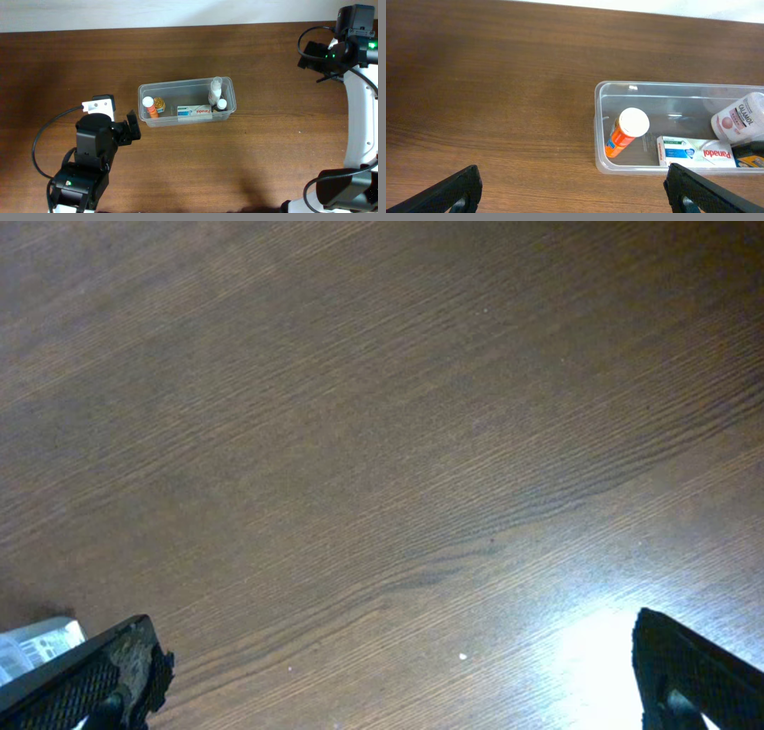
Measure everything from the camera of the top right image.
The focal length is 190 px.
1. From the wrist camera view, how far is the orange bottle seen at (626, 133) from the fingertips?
13.6 cm
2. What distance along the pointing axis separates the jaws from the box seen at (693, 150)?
18.9 cm
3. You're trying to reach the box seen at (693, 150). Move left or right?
right
